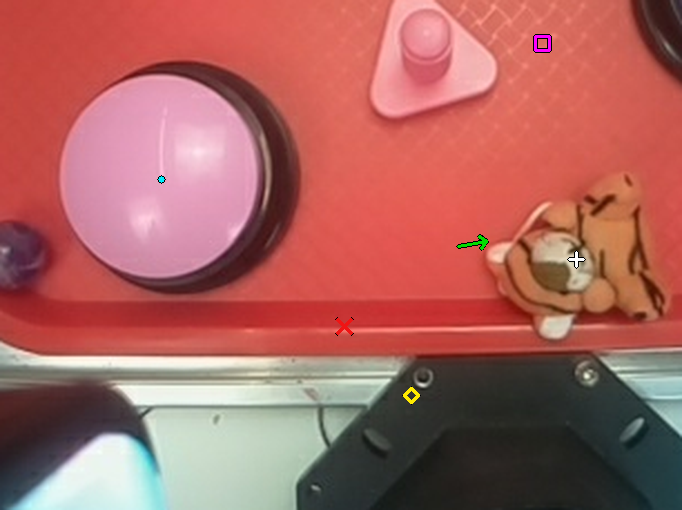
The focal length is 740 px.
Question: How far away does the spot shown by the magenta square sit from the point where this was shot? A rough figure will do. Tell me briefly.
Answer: Around 0.27 meters.

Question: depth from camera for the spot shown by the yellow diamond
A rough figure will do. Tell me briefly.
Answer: 0.27 meters.

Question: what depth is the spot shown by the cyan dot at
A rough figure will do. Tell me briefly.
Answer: The depth is 0.25 meters.

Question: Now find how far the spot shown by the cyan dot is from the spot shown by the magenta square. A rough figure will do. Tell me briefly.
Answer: Roughly 0.15 meters.

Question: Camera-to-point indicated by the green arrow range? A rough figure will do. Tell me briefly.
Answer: 0.27 meters, roughly.

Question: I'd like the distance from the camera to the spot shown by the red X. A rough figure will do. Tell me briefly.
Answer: That's 0.27 meters.

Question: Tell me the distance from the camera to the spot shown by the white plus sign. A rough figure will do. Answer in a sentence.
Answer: The spot shown by the white plus sign sits about 0.25 meters away.

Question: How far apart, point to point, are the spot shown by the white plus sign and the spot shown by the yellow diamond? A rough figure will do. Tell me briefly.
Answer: Roughly 0.08 meters.

